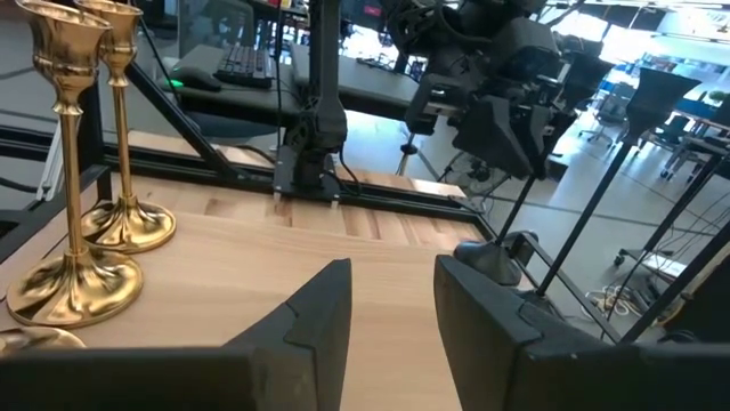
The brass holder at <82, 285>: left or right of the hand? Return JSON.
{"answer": "left"}
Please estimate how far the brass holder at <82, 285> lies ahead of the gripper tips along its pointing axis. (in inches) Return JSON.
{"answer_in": 3.5}
